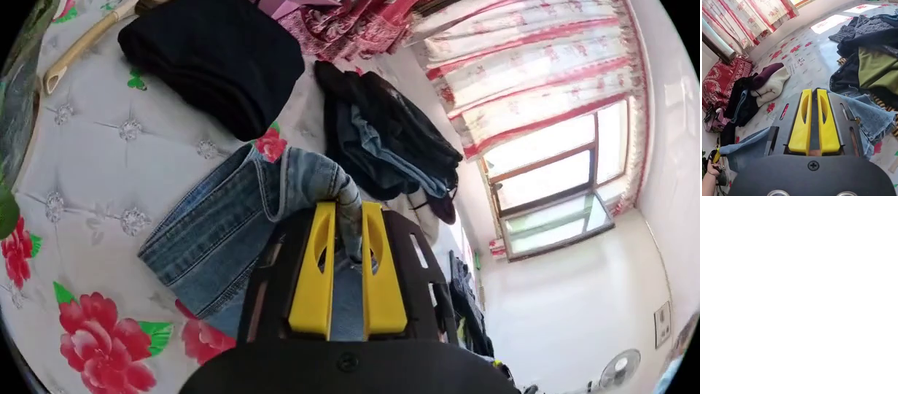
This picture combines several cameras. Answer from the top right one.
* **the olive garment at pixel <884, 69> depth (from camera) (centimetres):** 26.0
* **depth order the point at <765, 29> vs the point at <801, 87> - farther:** point at <765, 29>
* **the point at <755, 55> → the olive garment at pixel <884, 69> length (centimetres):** 193.4
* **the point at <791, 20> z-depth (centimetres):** 128.5
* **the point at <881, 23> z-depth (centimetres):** 28.7
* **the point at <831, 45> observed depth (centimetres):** 67.4
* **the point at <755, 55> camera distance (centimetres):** 162.1
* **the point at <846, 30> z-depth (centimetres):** 62.7
